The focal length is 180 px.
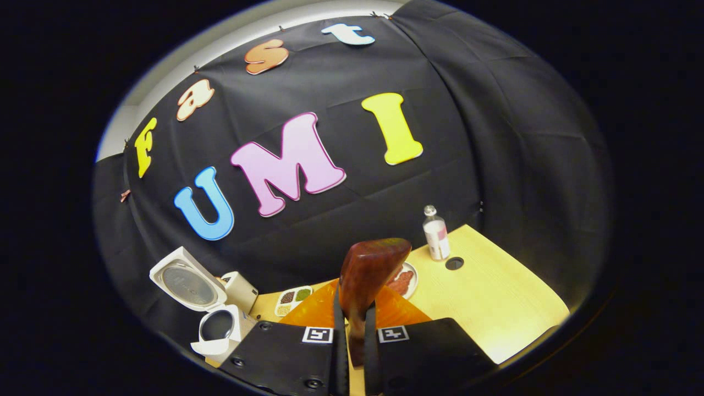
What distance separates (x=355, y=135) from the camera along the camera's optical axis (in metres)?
0.559

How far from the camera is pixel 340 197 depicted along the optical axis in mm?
605

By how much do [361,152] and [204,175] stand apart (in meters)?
0.620

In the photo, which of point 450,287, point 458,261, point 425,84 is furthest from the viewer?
point 425,84

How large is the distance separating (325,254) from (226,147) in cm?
60.5

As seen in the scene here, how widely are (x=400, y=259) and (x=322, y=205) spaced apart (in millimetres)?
543

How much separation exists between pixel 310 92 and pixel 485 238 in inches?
31.64

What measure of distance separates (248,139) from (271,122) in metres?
0.106

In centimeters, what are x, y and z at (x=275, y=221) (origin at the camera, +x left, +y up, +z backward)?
(28.4, -8.0, -59.5)

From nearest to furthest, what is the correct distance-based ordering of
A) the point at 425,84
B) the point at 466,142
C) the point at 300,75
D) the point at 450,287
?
1. the point at 450,287
2. the point at 300,75
3. the point at 425,84
4. the point at 466,142

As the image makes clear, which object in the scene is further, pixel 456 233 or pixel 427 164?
pixel 427 164

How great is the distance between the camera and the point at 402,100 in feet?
1.779

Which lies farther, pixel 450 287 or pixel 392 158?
pixel 392 158

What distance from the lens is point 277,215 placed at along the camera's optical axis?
589mm

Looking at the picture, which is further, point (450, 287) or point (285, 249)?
point (285, 249)

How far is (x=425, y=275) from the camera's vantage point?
42.7 cm

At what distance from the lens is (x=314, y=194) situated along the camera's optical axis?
591 mm

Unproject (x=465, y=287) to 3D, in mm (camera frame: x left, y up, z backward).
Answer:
(-274, -238, -322)

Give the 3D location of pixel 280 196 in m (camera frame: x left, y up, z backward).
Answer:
(0.254, 0.023, -0.575)

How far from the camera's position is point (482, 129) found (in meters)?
0.518

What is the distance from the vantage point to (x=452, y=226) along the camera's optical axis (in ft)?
2.342

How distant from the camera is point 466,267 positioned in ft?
1.236

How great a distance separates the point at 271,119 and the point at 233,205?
0.385 m
